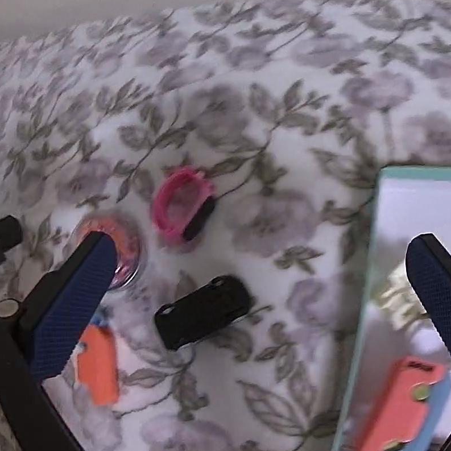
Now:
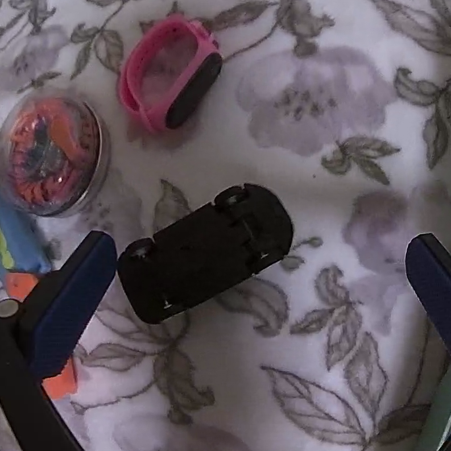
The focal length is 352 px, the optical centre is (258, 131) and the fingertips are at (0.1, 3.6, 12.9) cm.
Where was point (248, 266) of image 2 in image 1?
[226, 318]
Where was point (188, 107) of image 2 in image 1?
[196, 227]
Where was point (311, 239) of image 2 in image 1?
[267, 306]
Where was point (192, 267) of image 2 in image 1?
[196, 319]
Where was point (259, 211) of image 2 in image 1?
[233, 289]
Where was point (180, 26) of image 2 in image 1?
[190, 175]
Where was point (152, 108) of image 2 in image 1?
[174, 228]
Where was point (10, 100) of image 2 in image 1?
[71, 212]
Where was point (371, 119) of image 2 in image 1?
[306, 235]
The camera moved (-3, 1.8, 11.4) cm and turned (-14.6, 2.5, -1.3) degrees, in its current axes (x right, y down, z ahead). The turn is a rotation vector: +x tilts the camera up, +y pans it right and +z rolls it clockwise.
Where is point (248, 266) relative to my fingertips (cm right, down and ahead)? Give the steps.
In image 1: (226, 318)
Lens distortion: too large to triangulate
Depth ≈ 12.5 cm
Right of the camera ≈ -0.4 cm
Down from the camera ≈ 5.0 cm
Offset = (right, down, depth) − fingertips = (-0.4, 5.0, 12.5) − (0.1, 3.6, 12.9) = (-0.5, 1.4, -0.4) cm
Between the fingers? maybe
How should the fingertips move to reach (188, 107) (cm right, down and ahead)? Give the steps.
In image 1: (196, 227)
Lens distortion: too large to triangulate
Depth ≈ 17.1 cm
Right of the camera = (x − centre x) × depth / focal length = (188 − 258) × 17.1 / 352 = -3.4 cm
Down from the camera = (y − centre y) × depth / focal length = (107 − 131) × 17.1 / 352 = -1.2 cm
Offset = (right, down, depth) − fingertips = (-3.4, -1.2, 17.1) − (0.1, 3.6, 12.9) = (-3.5, -4.8, 4.2) cm
Between the fingers? no
